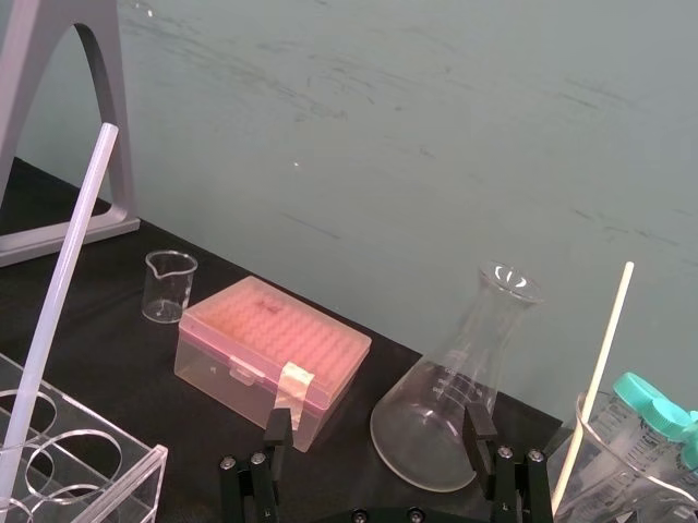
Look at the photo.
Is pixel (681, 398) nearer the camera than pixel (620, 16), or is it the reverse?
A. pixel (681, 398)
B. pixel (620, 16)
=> B
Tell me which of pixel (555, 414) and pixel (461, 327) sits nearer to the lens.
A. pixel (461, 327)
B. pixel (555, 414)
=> A
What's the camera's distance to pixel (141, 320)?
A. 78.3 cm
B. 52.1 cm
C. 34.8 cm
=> C
